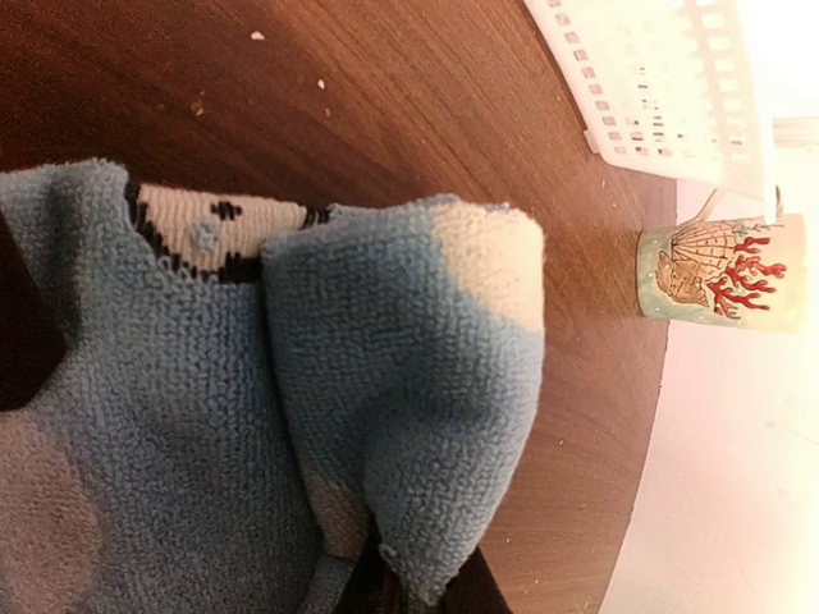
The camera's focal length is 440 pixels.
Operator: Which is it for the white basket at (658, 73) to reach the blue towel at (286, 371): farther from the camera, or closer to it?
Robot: closer
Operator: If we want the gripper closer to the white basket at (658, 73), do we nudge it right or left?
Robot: right
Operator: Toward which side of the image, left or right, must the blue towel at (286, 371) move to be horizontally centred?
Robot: right
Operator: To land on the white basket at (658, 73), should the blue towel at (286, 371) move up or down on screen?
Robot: up
